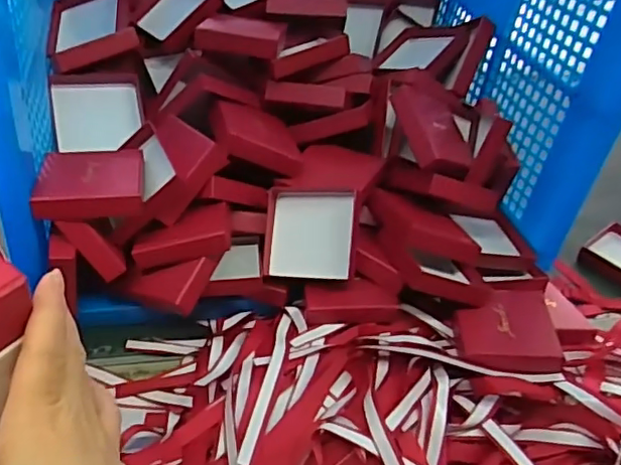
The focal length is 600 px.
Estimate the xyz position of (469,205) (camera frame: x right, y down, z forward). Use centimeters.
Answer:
(16.9, -2.8, 65.9)

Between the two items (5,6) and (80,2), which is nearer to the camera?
(5,6)

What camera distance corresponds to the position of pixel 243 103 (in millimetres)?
648

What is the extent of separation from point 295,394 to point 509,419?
0.654 feet

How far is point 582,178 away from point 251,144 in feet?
1.081

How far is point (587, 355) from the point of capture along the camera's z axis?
2.011 ft

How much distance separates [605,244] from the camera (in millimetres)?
819

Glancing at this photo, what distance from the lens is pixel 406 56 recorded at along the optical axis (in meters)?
0.795

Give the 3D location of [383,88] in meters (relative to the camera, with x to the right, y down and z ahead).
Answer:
(0.080, -0.161, 0.688)

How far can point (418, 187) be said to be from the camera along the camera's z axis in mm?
623

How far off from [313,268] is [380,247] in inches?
2.95

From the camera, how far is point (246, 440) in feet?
1.584

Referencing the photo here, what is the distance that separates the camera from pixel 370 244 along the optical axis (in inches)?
24.25

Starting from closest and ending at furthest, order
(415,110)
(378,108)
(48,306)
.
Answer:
(48,306)
(415,110)
(378,108)

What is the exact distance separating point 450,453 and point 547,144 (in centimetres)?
33.4

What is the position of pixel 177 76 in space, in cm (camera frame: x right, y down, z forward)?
(-14.5, -16.8, 65.1)

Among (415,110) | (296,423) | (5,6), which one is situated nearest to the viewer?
(5,6)

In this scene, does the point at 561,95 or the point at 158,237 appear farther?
the point at 561,95

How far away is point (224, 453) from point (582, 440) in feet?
0.998

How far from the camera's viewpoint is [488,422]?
0.515 metres

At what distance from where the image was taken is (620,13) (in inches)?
21.48

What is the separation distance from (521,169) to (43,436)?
0.586 metres

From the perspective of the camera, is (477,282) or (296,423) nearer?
(296,423)
